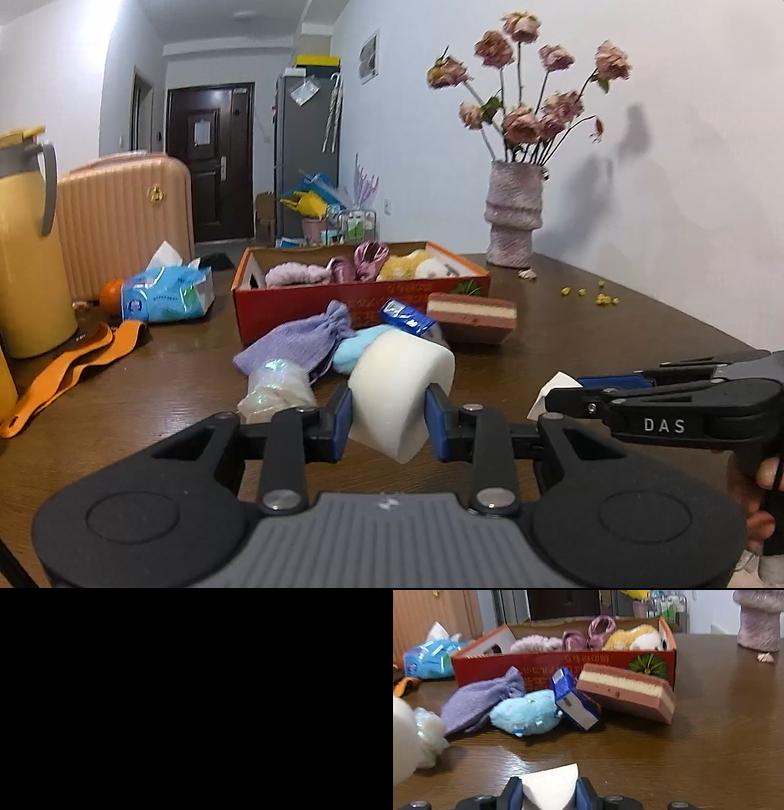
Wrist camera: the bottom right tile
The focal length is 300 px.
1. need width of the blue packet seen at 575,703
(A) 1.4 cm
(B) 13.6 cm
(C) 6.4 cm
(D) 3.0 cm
(D) 3.0 cm
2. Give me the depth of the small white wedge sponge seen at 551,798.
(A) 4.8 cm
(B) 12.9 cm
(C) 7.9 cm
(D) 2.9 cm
(B) 12.9 cm
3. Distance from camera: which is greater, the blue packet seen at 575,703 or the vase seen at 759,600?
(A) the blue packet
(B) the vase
(B) the vase
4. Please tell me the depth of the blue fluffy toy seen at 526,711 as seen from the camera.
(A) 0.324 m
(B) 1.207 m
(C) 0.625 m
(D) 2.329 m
(A) 0.324 m
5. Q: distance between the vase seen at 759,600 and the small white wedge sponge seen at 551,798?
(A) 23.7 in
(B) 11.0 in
(A) 23.7 in
